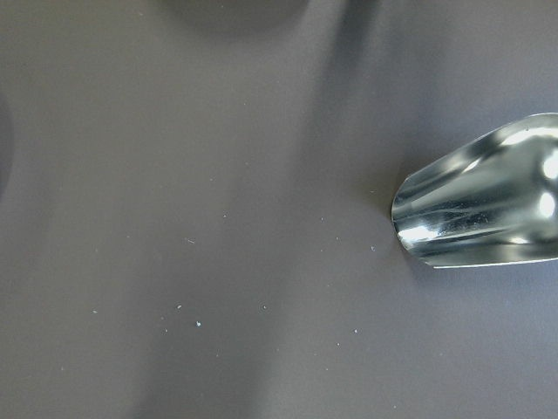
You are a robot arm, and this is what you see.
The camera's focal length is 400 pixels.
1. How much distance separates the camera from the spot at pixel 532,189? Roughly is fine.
It's roughly 28 cm from the lens.
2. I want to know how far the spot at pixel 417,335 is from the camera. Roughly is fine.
Somewhere near 30 cm.
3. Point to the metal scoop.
488,209
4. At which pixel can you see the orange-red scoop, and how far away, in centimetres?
I can't tell, because I don't see any orange-red scoop.
